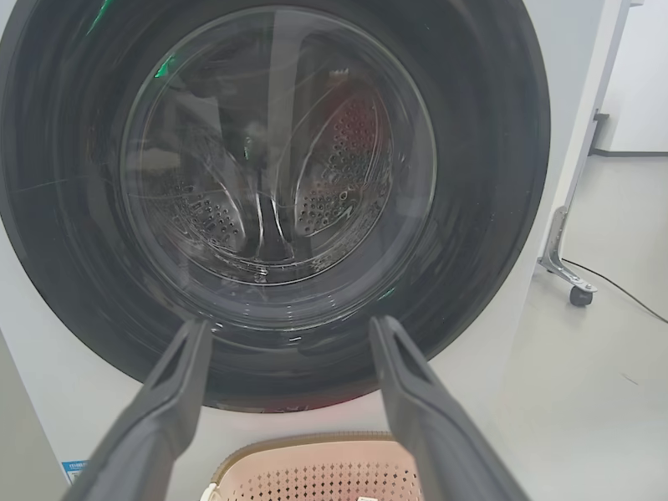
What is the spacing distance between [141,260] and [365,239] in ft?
0.77

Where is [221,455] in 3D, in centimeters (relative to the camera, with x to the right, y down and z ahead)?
(-13.9, 25.6, 48.0)

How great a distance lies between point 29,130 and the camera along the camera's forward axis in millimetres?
291

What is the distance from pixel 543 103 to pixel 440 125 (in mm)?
81

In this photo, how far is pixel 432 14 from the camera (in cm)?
33.5

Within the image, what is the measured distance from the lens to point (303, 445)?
485 mm

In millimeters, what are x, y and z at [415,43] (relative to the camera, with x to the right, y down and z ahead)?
(64, -167, 353)

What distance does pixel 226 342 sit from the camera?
410 millimetres

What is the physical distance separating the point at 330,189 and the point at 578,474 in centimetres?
69.3

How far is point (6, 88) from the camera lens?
274 millimetres

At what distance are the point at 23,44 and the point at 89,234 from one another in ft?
0.49

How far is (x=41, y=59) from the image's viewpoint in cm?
27.5

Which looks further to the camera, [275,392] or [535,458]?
[535,458]

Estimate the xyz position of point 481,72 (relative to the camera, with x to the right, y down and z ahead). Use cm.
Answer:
(11.8, -14.2, 35.6)

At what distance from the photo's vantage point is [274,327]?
1.396ft

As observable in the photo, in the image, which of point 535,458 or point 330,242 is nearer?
point 330,242

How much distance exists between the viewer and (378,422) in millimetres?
514

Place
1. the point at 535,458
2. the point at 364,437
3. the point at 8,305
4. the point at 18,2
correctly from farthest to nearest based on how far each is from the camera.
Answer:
the point at 535,458 → the point at 364,437 → the point at 8,305 → the point at 18,2

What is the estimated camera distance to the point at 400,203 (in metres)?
0.44

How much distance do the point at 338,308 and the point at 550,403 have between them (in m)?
0.70

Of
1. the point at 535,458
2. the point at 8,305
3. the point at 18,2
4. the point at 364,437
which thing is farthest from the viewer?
the point at 535,458

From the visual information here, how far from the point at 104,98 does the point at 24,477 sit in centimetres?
48.3

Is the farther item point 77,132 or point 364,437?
point 364,437
